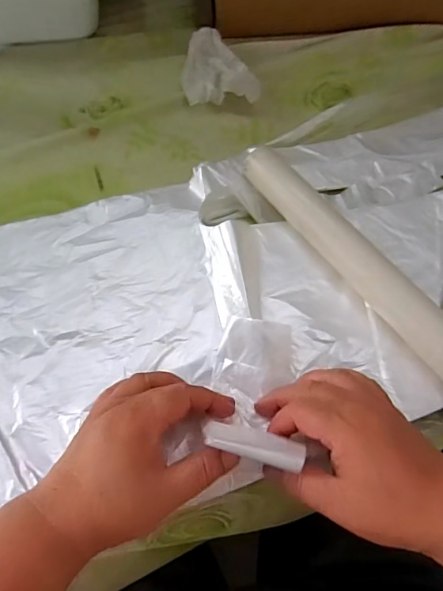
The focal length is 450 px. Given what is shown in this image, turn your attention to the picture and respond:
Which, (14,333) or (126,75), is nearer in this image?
(14,333)

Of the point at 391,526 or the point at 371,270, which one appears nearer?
the point at 391,526

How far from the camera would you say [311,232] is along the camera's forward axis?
1.411 ft

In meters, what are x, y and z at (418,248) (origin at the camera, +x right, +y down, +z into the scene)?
(0.190, -0.046, 0.431)

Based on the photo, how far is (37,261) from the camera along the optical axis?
0.43 metres

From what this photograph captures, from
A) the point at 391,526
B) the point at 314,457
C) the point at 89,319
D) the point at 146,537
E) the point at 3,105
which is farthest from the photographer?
the point at 3,105

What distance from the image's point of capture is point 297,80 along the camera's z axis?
60.0cm

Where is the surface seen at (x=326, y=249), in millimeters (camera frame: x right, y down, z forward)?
(98, -43, 417)

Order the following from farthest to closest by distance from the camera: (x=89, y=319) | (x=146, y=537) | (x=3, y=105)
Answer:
1. (x=3, y=105)
2. (x=89, y=319)
3. (x=146, y=537)

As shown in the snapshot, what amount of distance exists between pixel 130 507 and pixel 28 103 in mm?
516

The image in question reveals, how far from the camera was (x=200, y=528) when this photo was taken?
0.38 meters

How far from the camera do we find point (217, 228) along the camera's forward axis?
0.43 metres

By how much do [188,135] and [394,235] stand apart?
0.27 metres

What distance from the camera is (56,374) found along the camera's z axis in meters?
0.38

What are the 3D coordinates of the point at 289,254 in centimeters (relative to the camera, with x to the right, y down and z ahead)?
(6.6, -4.0, 43.7)

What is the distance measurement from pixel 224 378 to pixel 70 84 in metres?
0.46

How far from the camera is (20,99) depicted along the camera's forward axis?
0.57m

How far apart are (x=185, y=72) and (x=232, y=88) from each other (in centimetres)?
8.3

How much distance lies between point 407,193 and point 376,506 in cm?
33.4

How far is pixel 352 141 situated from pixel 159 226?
0.824 ft

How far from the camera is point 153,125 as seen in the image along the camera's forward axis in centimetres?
54.9

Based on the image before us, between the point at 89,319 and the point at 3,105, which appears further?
the point at 3,105

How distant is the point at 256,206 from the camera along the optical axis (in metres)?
0.47
